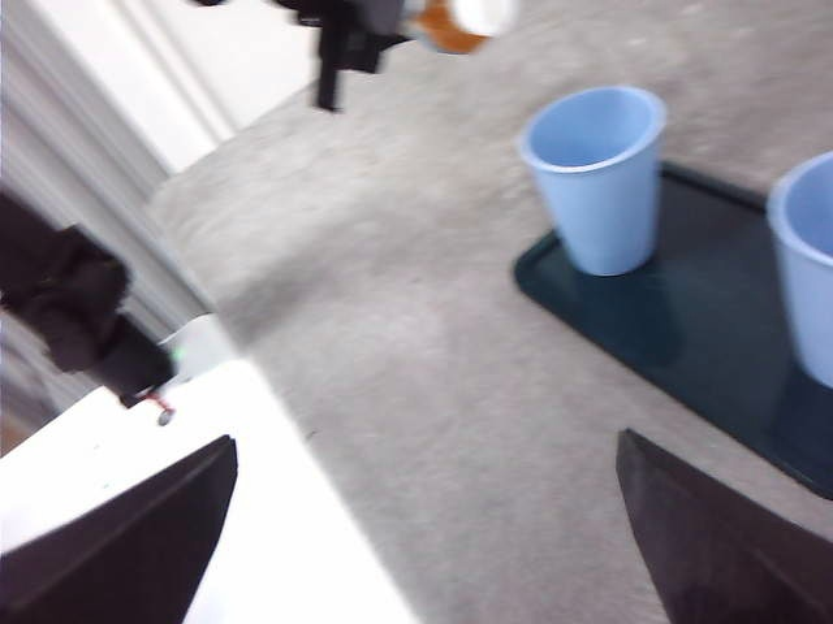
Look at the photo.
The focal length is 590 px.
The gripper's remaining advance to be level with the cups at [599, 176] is 24.4 cm.
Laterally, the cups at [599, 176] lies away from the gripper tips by 10.0 cm to the right.
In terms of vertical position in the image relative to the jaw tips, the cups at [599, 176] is further up.
